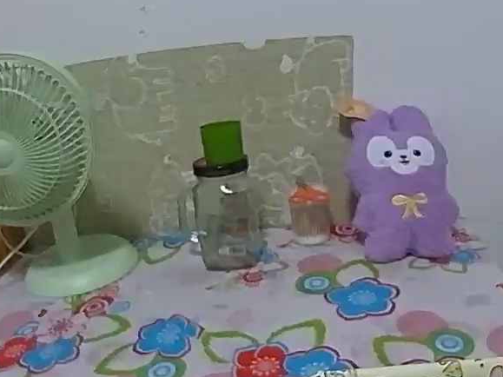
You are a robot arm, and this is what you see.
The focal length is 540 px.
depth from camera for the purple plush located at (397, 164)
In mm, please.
684 mm
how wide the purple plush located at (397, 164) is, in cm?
12 cm
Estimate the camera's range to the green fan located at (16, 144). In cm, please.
51 cm
